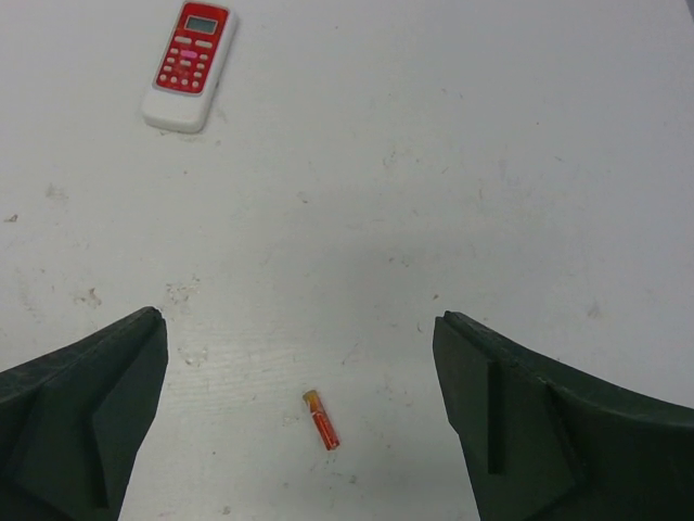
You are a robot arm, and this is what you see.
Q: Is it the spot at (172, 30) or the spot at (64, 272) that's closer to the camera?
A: The spot at (64, 272).
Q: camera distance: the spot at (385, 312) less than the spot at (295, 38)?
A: Yes.
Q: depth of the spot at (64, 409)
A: Approx. 8.3 cm.
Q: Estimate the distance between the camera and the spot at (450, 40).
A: Approx. 46.5 cm.
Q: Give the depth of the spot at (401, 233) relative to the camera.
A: Approx. 39.7 cm.
